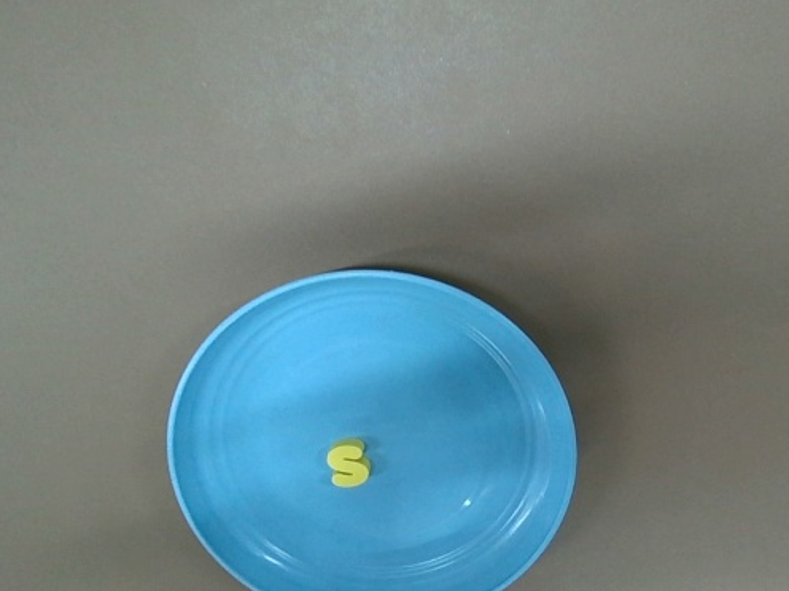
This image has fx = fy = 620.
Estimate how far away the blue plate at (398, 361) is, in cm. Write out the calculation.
True size ≈ 19.4 cm
Opposite edges: (169, 448), (575, 448)
Size in the image = 575 - 169 = 406 px
Depth = focal length · true size / size in the image = 620 · 19.4 / 406 = 29.6 cm
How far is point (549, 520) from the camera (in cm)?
31.4
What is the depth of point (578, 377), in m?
0.31
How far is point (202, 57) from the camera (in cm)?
25.3
